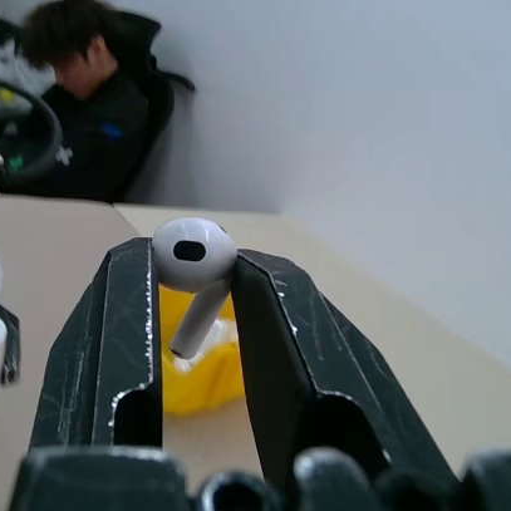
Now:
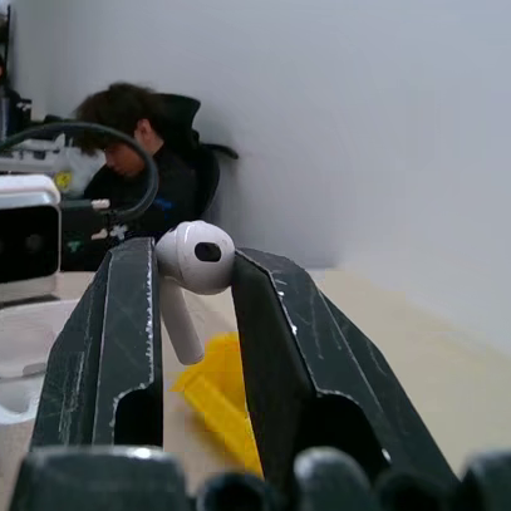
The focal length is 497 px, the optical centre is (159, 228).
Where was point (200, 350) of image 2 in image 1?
moved
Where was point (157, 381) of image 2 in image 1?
on the gripper
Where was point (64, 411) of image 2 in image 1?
on the gripper
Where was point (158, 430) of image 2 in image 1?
on the gripper
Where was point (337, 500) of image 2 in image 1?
on the gripper
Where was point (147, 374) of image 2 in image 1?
on the gripper
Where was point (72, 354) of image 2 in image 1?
on the gripper
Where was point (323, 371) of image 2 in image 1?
on the gripper
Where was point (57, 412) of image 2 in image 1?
on the gripper
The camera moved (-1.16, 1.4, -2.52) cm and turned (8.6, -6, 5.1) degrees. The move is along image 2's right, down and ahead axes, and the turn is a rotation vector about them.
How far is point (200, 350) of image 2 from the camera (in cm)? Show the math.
Match in image 1: it moved, so can't triangulate
Estimated depth ≈ 11.9 cm
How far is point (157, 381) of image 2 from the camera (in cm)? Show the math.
Match in image 1: it moves with the camera, so can't triangulate
Estimated depth ≈ 6.1 cm
